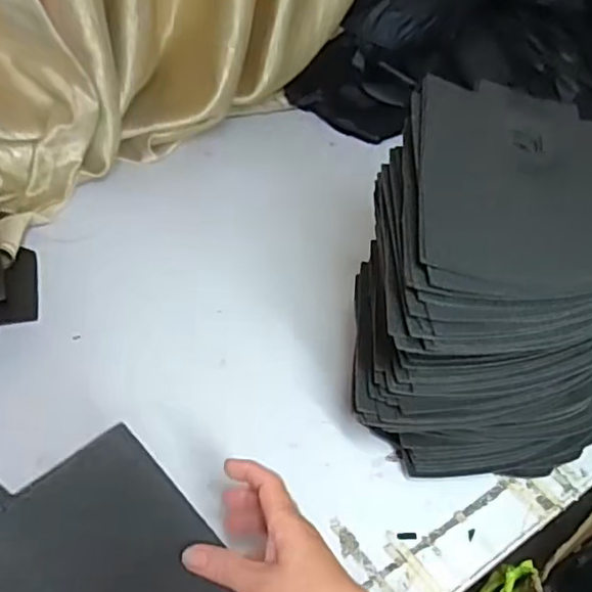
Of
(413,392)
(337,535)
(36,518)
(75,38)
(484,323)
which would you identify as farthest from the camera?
(75,38)

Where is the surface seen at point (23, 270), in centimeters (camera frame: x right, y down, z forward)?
(-33.3, -2.4, 80.0)

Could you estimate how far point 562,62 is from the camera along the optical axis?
1.046 metres

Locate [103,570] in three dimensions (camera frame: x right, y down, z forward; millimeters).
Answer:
(-119, 172, 370)

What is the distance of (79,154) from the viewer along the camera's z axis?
0.904 m

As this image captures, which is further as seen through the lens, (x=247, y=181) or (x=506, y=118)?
(x=247, y=181)

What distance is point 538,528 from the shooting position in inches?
22.09

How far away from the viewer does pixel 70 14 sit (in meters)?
0.807

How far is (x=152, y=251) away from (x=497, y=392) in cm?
50.8

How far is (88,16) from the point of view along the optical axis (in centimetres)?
81.4

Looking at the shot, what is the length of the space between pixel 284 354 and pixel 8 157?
481 mm

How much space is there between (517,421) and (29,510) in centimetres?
42.4

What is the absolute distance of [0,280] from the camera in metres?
0.741

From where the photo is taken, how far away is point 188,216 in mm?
899

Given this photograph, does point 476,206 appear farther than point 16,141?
No

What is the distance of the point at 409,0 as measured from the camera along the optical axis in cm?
114.1

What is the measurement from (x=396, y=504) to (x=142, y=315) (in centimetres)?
38.9

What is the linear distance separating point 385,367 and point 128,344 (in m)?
0.352

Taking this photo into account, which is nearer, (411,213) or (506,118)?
(411,213)

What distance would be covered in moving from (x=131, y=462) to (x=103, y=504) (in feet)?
0.101

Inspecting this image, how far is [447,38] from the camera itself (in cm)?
113.7

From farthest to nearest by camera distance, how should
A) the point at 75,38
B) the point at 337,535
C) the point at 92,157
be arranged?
the point at 92,157 → the point at 75,38 → the point at 337,535

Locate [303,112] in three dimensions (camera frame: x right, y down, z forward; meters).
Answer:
(0.019, -0.301, 1.096)
